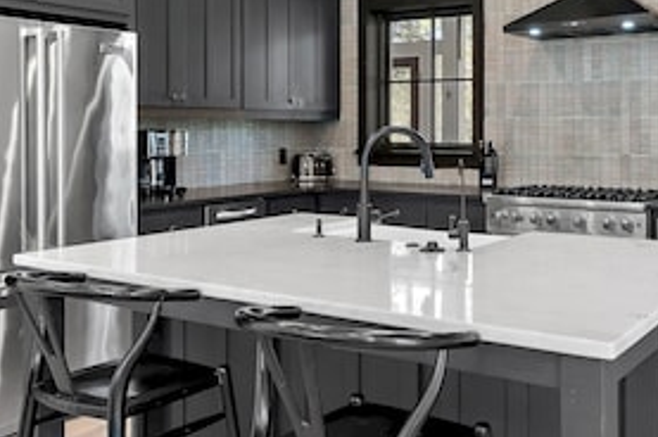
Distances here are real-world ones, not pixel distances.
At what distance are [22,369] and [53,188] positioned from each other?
2.49ft

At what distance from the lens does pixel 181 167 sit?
535cm

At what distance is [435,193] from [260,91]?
4.23 ft

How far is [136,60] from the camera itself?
4.25m

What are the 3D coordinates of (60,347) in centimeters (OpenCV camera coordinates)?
(-63, 31, 218)

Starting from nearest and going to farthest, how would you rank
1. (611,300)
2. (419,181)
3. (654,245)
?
1. (611,300)
2. (654,245)
3. (419,181)

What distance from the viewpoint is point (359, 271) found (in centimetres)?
214

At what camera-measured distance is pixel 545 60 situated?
489 cm

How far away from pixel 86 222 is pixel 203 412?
1502 millimetres

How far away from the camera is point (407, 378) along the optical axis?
218 cm

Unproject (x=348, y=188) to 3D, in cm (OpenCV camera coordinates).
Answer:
(14, -20, 540)

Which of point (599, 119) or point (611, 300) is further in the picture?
point (599, 119)

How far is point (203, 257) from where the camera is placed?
2.48m

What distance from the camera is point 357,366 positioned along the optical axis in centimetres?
229

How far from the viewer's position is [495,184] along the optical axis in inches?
199

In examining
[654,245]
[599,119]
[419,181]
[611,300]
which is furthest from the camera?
[419,181]

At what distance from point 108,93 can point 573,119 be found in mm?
2598

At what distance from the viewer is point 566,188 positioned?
15.1 feet

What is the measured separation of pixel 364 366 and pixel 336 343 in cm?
77

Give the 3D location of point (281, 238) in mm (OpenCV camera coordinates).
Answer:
(-145, 62, 2793)

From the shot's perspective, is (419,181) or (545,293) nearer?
(545,293)

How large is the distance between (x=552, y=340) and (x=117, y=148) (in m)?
2.91

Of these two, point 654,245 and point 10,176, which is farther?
point 10,176
